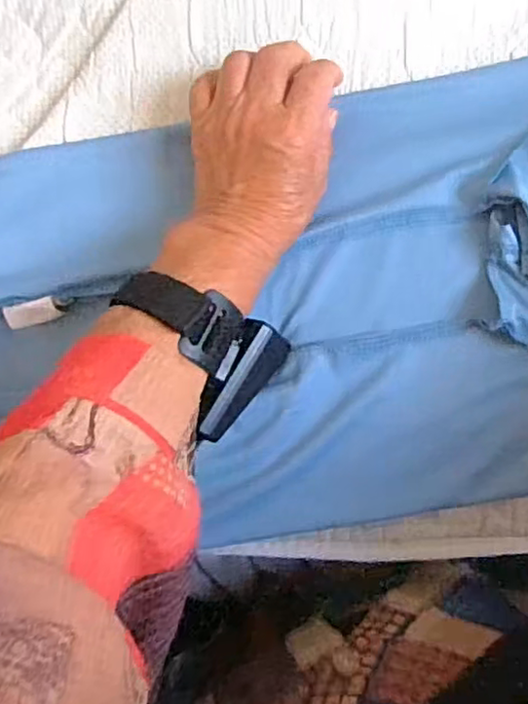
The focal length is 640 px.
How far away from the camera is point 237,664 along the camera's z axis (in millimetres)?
425

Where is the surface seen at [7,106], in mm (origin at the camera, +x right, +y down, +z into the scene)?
(-166, -169, 442)

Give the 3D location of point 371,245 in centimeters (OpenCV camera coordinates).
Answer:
(6.9, -6.8, 38.3)

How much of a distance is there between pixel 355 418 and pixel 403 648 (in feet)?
0.390

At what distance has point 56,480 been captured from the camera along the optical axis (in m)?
0.267

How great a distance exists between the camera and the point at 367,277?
0.382m

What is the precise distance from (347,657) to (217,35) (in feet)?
1.204

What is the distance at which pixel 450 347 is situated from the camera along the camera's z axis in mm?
360

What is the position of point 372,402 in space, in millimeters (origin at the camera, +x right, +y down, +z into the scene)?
(67, 26, 379)

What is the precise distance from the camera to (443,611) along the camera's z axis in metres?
0.370

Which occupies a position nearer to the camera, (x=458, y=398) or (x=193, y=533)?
(x=193, y=533)

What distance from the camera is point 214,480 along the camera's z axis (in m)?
0.393

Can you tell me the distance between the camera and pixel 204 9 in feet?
1.297

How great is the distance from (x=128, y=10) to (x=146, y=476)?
0.303m

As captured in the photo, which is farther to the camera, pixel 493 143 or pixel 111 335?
pixel 493 143

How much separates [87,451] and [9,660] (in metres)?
0.071

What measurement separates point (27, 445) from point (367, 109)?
270 millimetres

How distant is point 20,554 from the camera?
251 millimetres

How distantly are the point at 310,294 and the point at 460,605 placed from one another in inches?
7.82

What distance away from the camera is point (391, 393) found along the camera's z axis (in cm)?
37.5
